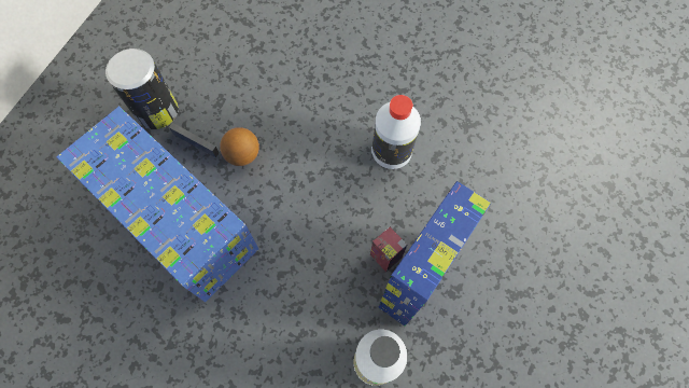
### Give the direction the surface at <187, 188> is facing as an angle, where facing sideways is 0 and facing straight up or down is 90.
90 deg

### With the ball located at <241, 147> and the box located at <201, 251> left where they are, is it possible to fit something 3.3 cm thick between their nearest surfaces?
yes

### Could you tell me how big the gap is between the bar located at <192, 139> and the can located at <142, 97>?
1.3 cm

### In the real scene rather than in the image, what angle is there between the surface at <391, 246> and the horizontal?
0 deg

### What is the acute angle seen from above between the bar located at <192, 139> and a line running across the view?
30 deg

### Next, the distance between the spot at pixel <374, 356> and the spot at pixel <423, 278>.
9.2 cm

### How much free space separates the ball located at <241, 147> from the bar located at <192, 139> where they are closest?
0.9 cm

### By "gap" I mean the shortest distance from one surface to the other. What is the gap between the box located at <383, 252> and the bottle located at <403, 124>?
11.4 cm

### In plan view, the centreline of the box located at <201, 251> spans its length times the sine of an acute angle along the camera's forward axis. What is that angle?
43 deg

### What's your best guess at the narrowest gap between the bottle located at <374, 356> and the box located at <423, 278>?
3.4 cm

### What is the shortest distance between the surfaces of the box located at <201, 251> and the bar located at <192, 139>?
3.7 cm

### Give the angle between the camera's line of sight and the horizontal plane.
69 deg

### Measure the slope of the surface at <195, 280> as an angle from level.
89 deg

